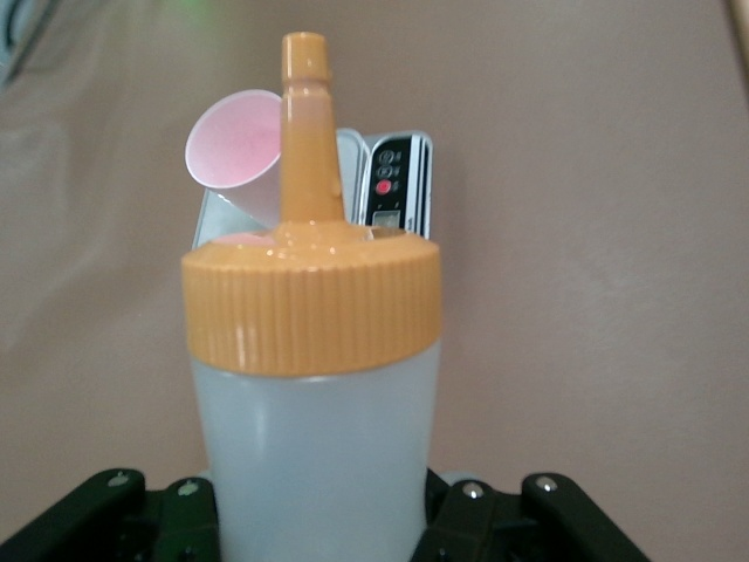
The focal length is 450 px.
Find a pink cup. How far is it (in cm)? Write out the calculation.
Position in the image: (232, 151)
Edges: (231, 203), (233, 94)
Apparent size = sqrt((233 - 231)**2 + (203 - 94)**2) = 109 px
Actual size ~ 7.8 cm
Distance = focal length * actual size / apparent size = 450 * 7.8 / 109 = 32.2 cm
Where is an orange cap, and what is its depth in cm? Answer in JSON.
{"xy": [318, 295], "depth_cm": 8.0}
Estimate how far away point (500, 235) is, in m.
0.353
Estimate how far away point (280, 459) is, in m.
0.088
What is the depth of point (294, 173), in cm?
9.4
